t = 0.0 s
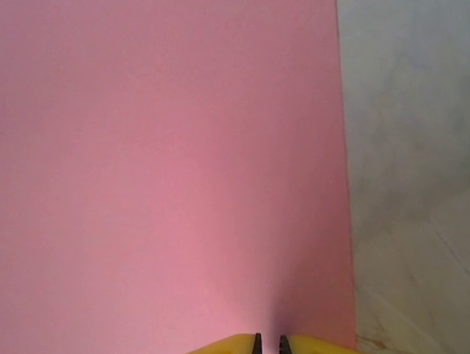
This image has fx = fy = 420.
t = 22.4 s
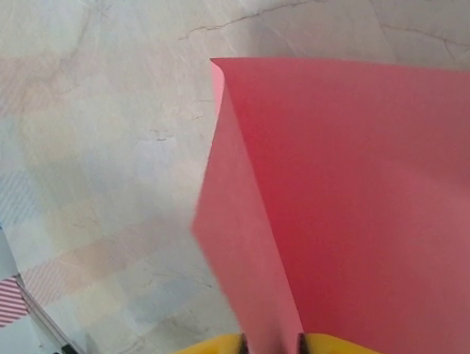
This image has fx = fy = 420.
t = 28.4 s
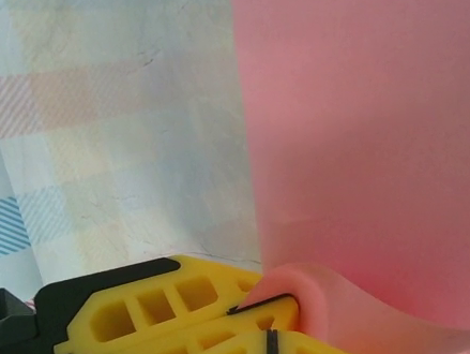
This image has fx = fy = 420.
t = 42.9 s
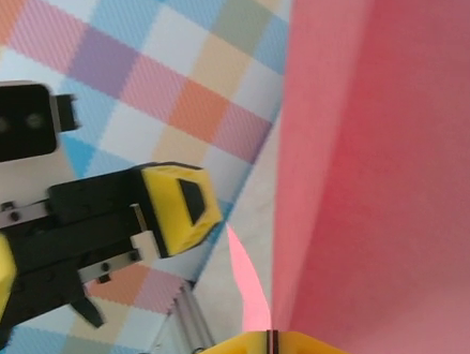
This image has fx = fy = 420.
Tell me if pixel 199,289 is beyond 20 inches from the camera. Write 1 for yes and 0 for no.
1
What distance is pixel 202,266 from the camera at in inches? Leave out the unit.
33
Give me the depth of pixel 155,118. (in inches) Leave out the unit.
30
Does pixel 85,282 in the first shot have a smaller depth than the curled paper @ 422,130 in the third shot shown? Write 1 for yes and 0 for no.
0
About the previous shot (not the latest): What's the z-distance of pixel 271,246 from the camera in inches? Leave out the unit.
5
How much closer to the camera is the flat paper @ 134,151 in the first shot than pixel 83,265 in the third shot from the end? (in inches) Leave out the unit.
12
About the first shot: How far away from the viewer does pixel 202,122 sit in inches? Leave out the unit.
3
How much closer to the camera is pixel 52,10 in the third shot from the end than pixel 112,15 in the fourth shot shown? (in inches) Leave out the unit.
17
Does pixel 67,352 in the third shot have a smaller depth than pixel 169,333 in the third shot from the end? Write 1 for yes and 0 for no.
1
